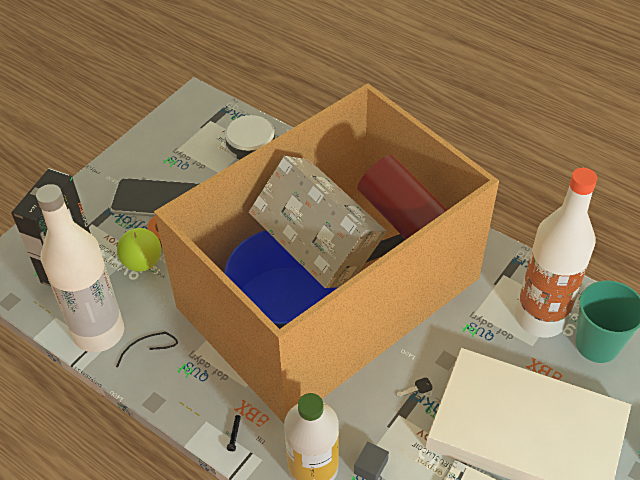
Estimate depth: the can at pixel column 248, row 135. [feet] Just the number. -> 5.1
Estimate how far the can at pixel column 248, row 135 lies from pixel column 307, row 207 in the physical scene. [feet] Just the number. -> 1.2
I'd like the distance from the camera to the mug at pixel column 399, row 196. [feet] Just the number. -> 4.0
